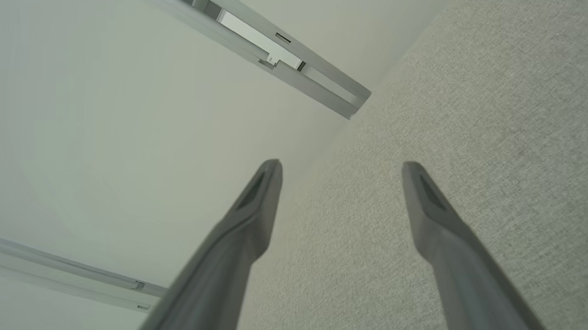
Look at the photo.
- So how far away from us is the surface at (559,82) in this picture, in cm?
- 16.4 cm.
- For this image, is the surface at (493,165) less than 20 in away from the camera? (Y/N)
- Y.
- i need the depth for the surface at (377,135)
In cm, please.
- 33.1 cm.
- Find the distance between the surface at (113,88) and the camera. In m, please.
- 0.739 m.
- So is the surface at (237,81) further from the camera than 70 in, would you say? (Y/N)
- N.
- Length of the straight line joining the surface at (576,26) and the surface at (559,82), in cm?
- 4.4 cm.
